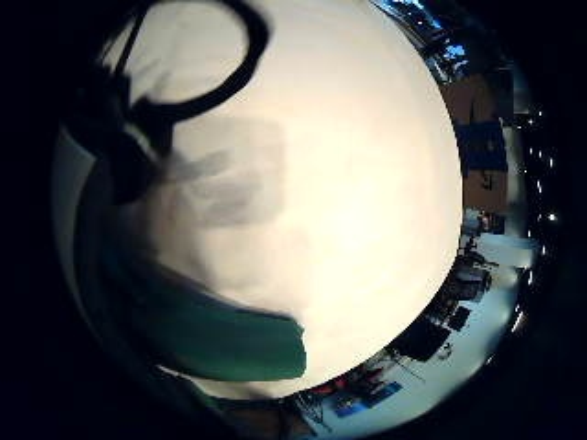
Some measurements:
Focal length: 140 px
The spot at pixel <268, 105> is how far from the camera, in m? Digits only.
0.094

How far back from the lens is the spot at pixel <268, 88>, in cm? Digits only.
9.3

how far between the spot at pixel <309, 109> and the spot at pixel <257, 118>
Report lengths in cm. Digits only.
4.3

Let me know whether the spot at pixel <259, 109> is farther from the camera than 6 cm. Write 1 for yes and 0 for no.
1

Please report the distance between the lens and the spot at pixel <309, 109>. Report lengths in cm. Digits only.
10.3

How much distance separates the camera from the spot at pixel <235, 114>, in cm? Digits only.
8.6

